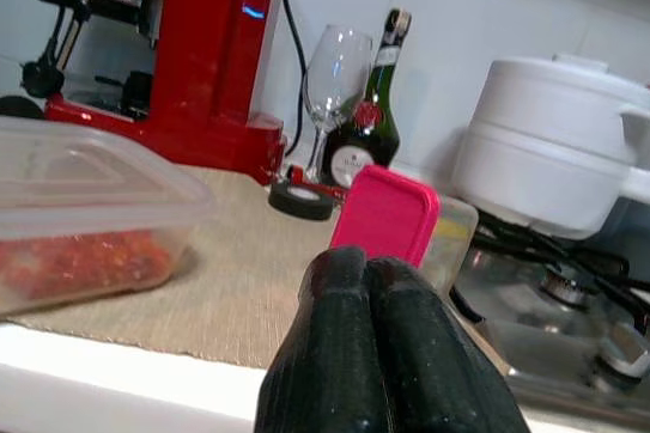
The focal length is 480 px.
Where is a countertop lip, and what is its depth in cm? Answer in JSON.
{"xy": [12, 378], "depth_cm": 19.7}
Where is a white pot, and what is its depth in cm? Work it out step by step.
Location: (559, 127)
Endpoints: (565, 236), (618, 77)
Size in pixels = √((618 - 565)² + (236 - 77)²) = 168 px
Real size ≈ 17.1 cm
Distance = focal length × real size / size in pixels = 480 × 17.1 / 168 = 48.9 cm
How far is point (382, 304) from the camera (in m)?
0.076
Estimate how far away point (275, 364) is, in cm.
6.9
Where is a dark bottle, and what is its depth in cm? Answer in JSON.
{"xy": [365, 140], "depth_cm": 62.0}
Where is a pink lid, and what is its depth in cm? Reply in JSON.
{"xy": [389, 214], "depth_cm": 28.7}
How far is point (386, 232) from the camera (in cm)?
28.6
